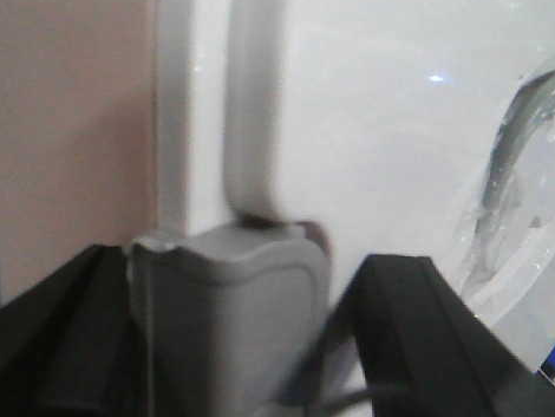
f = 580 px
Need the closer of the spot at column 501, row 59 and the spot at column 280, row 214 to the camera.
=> the spot at column 280, row 214
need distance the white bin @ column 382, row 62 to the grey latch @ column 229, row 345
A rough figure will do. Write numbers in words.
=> six centimetres
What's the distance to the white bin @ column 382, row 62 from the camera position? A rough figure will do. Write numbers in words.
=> eleven centimetres
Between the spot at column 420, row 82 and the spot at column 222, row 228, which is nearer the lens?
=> the spot at column 222, row 228
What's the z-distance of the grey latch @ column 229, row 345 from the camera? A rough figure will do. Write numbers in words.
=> ten centimetres
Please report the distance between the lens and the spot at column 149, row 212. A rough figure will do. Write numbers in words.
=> ten centimetres
